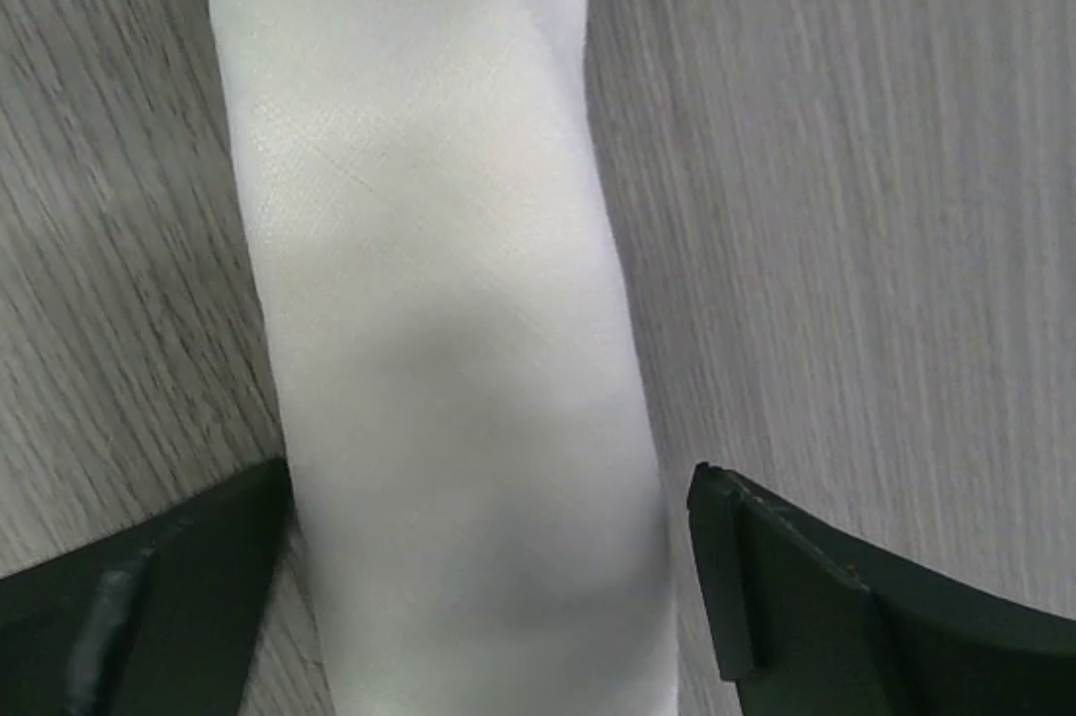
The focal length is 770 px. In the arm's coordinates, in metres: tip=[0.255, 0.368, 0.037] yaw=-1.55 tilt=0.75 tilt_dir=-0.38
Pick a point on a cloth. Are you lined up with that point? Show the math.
Cloth: pixel (441, 282)
Spot straight below the gripper: (487, 486)
Gap right in the picture ≈ -0.016 m
Gap up in the picture ≈ 0.040 m
Picture right, in the arm's axes = (cos(yaw), sin(yaw)) = (cos(-1.55), sin(-1.55)) = (0.021, -1.000)
Picture up, in the arm's axes = (-sin(yaw), cos(yaw)) = (1.000, 0.021)
Move = gap right × picture right + gap up × picture up = -0.016 × (0.021, -1.000) + 0.040 × (1.000, 0.021) = (0.040, 0.017) m
New position = tip + move = (0.255, 0.368) + (0.040, 0.017) = (0.295, 0.385) m
Distance to move = √(0.040² + 0.017²) = 0.043 m
Lined up (within 0.02 m)? 0.043 ≥ 0.02, so no
